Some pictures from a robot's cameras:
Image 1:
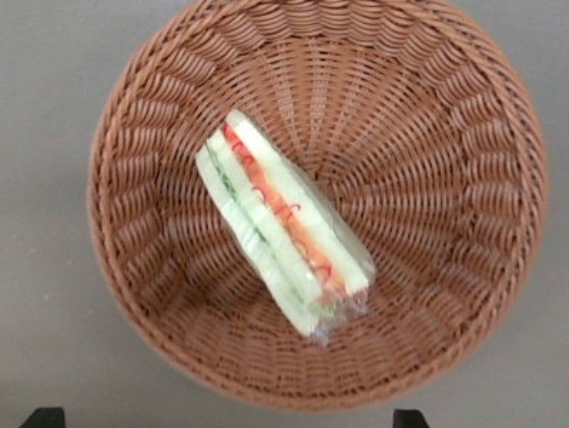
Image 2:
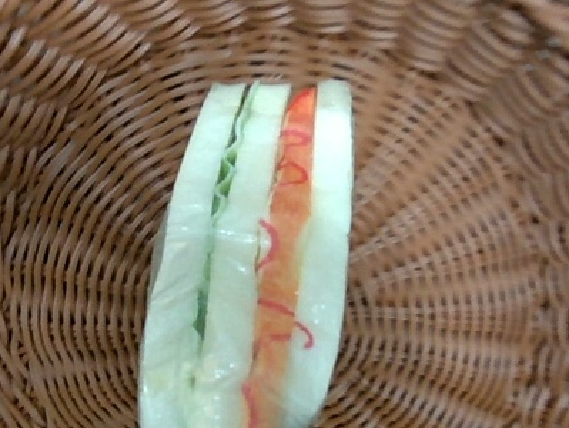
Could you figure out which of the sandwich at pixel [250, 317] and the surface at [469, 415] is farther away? My answer is the surface at [469, 415].
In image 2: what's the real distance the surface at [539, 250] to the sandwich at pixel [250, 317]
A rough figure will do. It comes to 14 cm.
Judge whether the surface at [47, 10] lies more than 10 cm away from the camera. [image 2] Yes
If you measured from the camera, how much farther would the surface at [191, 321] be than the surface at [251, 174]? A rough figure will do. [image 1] The gap is 7 cm.
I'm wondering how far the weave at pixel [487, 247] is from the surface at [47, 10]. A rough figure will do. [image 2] The distance is about 18 cm.
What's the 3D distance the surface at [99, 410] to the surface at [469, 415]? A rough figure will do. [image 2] Roughly 16 cm in a straight line.
